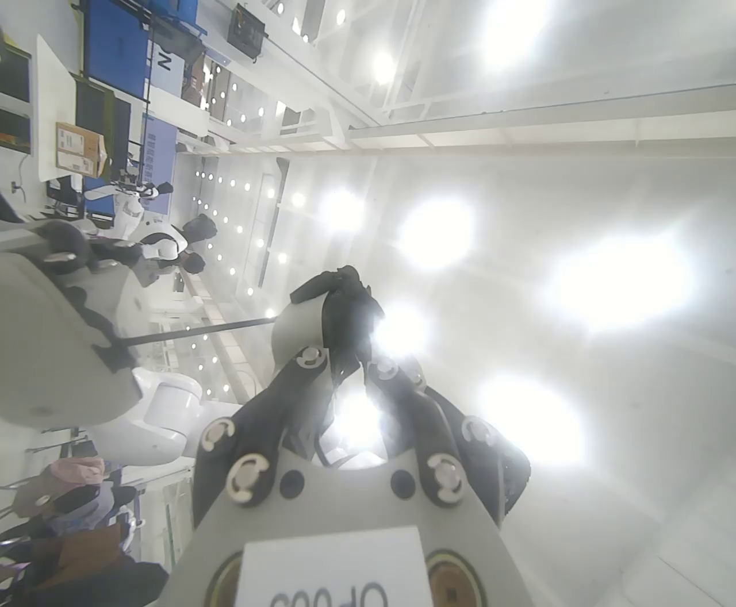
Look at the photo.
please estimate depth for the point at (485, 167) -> 12.0 feet
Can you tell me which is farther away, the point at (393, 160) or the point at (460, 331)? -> the point at (393, 160)
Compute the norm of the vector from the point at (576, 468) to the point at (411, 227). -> 12.9 feet
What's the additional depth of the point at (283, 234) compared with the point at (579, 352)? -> 9.5 feet
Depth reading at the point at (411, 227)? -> 14.2 feet
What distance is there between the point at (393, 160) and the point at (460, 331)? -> 10.5 feet
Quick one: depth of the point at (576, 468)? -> 10.5 feet
